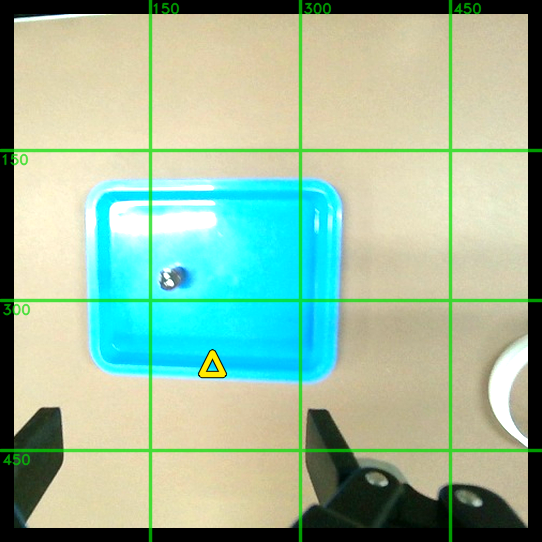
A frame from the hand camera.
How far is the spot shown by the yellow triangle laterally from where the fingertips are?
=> I'd say 0.5 in right.
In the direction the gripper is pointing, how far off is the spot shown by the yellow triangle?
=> 15.9 in or so.
